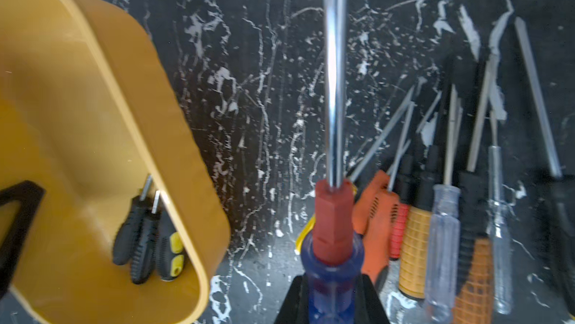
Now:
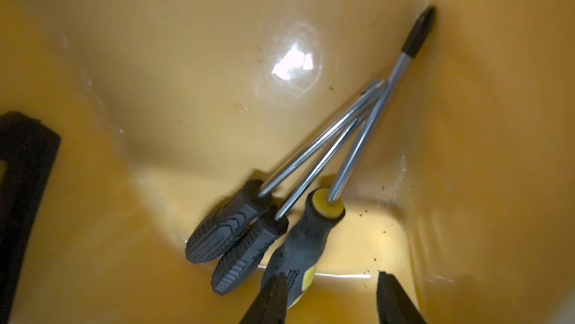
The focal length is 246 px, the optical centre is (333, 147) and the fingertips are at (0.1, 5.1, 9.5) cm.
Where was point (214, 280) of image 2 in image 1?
[130, 271]
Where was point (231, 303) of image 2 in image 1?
[146, 291]
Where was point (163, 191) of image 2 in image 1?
[96, 214]
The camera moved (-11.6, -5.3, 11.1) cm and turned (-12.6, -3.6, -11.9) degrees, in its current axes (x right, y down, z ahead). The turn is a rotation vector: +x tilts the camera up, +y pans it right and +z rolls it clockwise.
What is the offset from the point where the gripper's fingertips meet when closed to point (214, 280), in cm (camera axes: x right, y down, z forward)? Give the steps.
Match in image 1: (130, 271)
Lens distortion: small
With the camera's turn undone = (130, 271) rotated by (12.6, 3.6, 11.9) degrees = (152, 168)
Disparity in y = 168 − 280 = -112 px
Pixels from centre = 168 − 147 = 21 px
Depth = (focal length × move down − pixels from centre × move ahead) ÷ disparity = (246 × (-5.3) − 21 × 11.1) ÷ (-112) = (-1303.8 − 233.1) ÷ (-112) = -1536.9 ÷ (-112) = 13.7 cm
Right of the camera ≈ -6.6 cm
Down from the camera ≈ 6.9 cm
Offset = (right, down, depth) − fingertips = (-6.6, 6.9, 13.7) − (0.1, 5.1, 9.5) = (-6.7, 1.8, 4.2) cm
Would closing now pinch that exact spot? no
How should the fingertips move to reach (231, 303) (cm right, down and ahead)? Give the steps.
Match in image 1: (146, 291)
Lens distortion: small
With the camera's turn undone = (146, 291) rotated by (12.6, 3.6, 11.9) degrees = (165, 188)
Disparity in y = 188 − 303 = -115 px
Pixels from centre = 188 − 147 = 41 px
Depth = (focal length × move down − pixels from centre × move ahead) ÷ disparity = (246 × (-5.3) − 41 × 11.1) ÷ (-115) = (-1303.8 − 455.1) ÷ (-115) = -1758.9 ÷ (-115) = 15.3 cm
Right of the camera ≈ -6.3 cm
Down from the camera ≈ 9.1 cm
Offset = (right, down, depth) − fingertips = (-6.3, 9.1, 15.3) − (0.1, 5.1, 9.5) = (-6.4, 4.0, 5.8) cm
Would closing now pinch that exact spot? no
